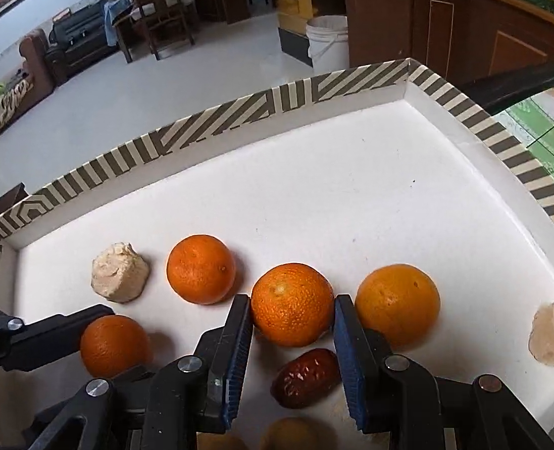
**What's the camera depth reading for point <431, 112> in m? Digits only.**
0.19

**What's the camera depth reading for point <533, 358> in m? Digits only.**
0.10

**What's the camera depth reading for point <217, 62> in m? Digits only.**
2.19

